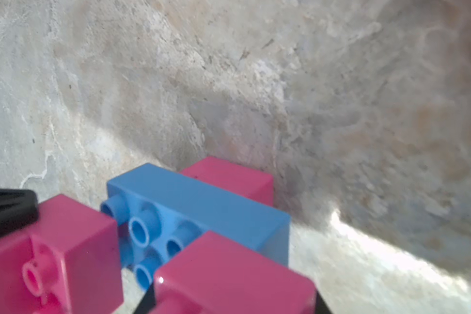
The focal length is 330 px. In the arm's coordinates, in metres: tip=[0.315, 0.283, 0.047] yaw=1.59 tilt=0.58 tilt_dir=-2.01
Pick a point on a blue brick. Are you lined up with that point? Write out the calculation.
Blue brick: at (161, 204)
Spot straight below the gripper: (288, 233)
Error right in the picture ≈ -0.028 m
Error up in the picture ≈ 0.022 m
Picture right, in the arm's axes = (cos(yaw), sin(yaw)) = (cos(1.59), sin(1.59)) = (-0.019, 1.000)
Picture up, in the arm's axes = (-sin(yaw), cos(yaw)) = (-1.000, -0.019)
Move = error right · picture right + error up · picture up = -0.028 · (-0.019, 1.000) + 0.022 · (-1.000, -0.019) = (-0.021, -0.028) m
Target = tip + move = (0.315, 0.283) + (-0.021, -0.028) = (0.294, 0.255) m
Length of the move = √((-0.021)² + (-0.028)²) = 0.035 m
Lined up (within 0.02 m)? 0.035 ≥ 0.02, so no
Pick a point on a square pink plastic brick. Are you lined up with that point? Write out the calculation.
Square pink plastic brick: at (219, 279)
Spot straight below the gripper: (288, 233)
Error right in the picture ≈ 0.005 m (as if seen from straight overhead; perspective puts the point's pixel left of the landing spot)
Error up in the picture ≈ 0.021 m (as if seen from straight overhead; perspective puts the point's pixel below the landing spot)
Picture right, in the arm's axes = (cos(yaw), sin(yaw)) = (cos(1.59), sin(1.59)) = (-0.019, 1.000)
Picture up, in the arm's axes = (-sin(yaw), cos(yaw)) = (-1.000, -0.019)
Move = error right · picture right + error up · picture up = 0.005 · (-0.019, 1.000) + 0.021 · (-1.000, -0.019) = (-0.021, 0.005) m
Target = tip + move = (0.315, 0.283) + (-0.021, 0.005) = (0.294, 0.288) m
Length of the move = √((-0.021)² + 0.005²) = 0.022 m
Lined up (within 0.02 m)? 0.022 ≥ 0.02, so no
